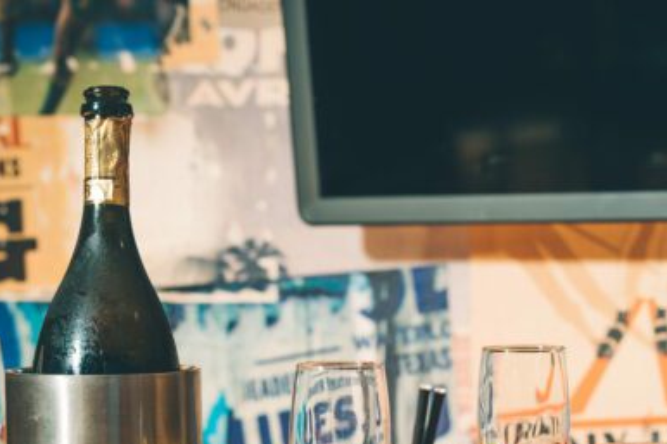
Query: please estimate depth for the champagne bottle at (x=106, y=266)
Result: 151.0 cm
